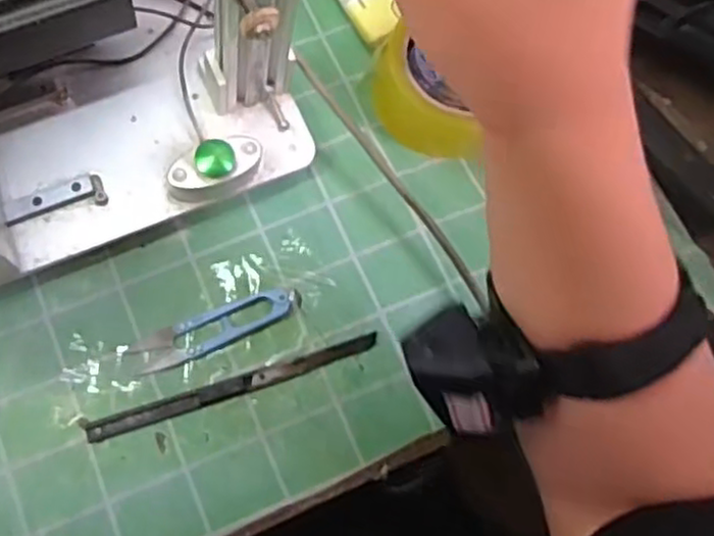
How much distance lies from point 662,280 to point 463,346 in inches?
2.85

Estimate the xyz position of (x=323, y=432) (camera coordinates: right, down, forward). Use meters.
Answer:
(-0.022, 0.096, 0.438)

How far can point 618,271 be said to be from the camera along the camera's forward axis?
265 mm

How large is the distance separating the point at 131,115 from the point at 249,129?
77 mm

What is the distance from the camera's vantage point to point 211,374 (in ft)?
1.413

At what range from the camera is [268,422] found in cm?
43.3

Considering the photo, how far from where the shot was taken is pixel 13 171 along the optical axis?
41.7cm

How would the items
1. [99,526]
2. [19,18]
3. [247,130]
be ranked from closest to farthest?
1. [19,18]
2. [99,526]
3. [247,130]

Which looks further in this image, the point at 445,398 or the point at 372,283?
the point at 372,283

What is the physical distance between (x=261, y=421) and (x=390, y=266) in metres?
0.125

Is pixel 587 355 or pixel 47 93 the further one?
pixel 47 93

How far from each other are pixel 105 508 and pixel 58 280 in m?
0.138

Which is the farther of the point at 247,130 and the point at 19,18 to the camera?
the point at 247,130

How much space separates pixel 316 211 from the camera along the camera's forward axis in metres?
0.467

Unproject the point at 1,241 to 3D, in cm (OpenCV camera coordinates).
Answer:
(-21.0, -1.5, 39.8)

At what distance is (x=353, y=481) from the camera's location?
1.420 ft

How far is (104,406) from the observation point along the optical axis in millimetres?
416

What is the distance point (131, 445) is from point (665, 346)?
11.11 inches

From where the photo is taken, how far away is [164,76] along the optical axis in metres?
0.447

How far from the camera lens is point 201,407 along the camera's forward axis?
0.425m

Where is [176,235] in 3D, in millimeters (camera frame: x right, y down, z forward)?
(-116, -21, 449)

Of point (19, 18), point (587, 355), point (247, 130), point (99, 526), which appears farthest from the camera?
point (247, 130)

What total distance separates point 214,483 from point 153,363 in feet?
0.253
